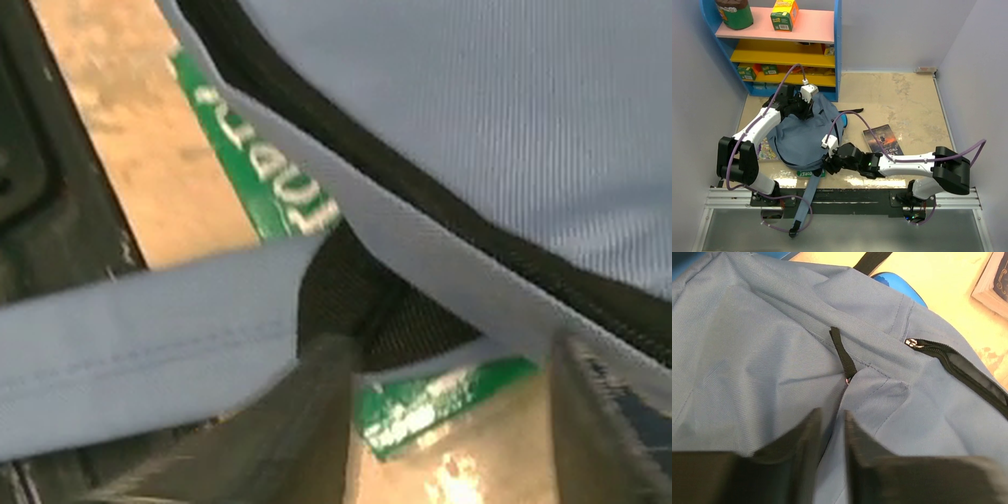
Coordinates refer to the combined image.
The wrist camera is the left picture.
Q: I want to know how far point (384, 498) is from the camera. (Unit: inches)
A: 9.6
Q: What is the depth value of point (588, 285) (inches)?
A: 5.8
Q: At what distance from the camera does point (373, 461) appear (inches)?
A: 9.7
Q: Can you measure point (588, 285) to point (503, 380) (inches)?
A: 3.0
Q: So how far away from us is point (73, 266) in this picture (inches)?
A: 11.2
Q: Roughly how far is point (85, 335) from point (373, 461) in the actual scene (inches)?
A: 3.5
